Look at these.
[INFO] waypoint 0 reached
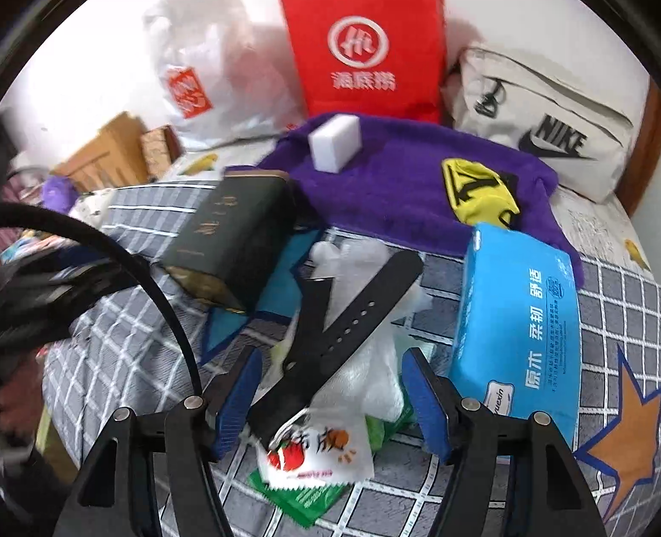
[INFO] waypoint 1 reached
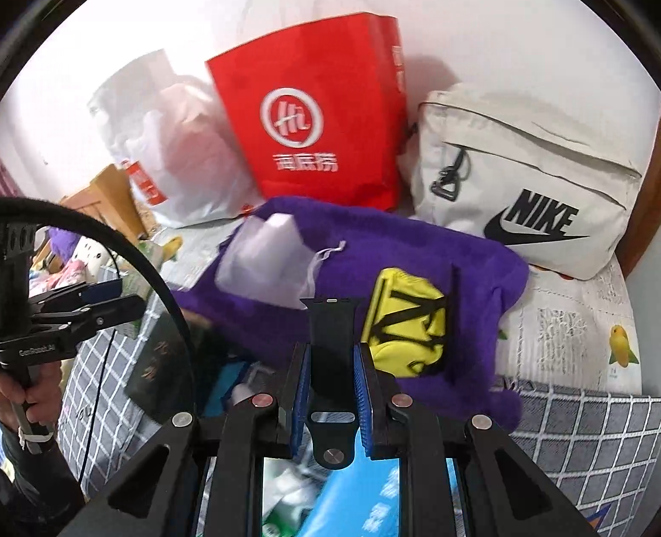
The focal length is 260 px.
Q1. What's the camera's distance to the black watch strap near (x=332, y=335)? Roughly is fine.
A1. 0.12 m

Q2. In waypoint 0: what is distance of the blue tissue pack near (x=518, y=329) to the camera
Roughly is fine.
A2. 0.11 m

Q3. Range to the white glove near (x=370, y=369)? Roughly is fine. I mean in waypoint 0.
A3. 0.13 m

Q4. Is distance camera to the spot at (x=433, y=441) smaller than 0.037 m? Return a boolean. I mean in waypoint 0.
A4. False

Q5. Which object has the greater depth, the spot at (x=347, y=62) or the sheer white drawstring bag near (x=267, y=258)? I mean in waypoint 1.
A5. The sheer white drawstring bag near (x=267, y=258)

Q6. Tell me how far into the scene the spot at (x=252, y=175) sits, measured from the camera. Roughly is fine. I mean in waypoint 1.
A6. 0.43 m

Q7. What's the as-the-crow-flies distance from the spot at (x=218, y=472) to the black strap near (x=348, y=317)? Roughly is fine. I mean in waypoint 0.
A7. 0.15 m

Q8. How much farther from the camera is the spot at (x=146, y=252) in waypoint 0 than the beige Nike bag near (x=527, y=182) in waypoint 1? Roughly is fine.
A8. 0.07 m

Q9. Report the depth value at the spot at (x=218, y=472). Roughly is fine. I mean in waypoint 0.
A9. 0.13 m

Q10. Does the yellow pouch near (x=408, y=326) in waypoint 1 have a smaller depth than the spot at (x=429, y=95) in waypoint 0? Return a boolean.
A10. True

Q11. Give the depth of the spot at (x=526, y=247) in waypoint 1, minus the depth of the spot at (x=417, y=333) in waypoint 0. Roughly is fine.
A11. 0.06 m

